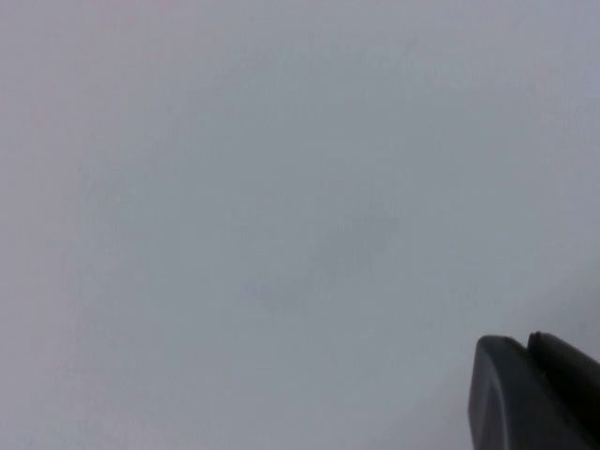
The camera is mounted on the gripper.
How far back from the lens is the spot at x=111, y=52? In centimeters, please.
roughly 28.9 cm
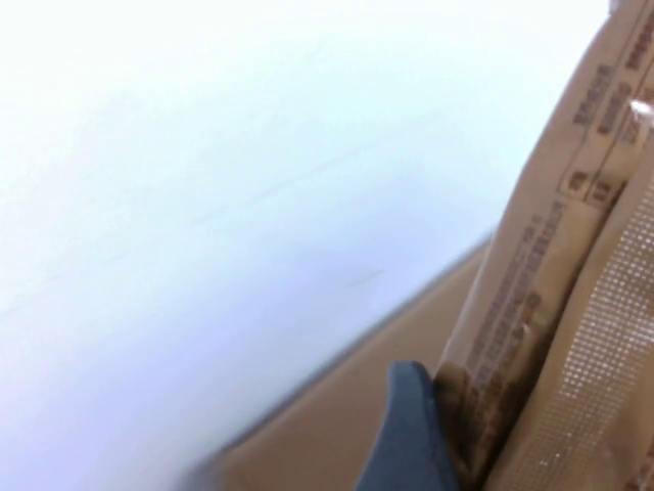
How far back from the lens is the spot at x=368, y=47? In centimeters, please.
roughly 22.9 cm
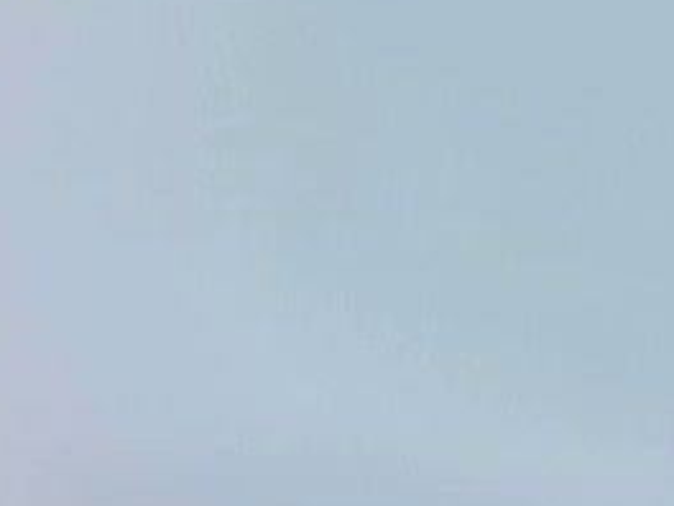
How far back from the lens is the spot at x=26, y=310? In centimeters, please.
roughly 32.0 cm
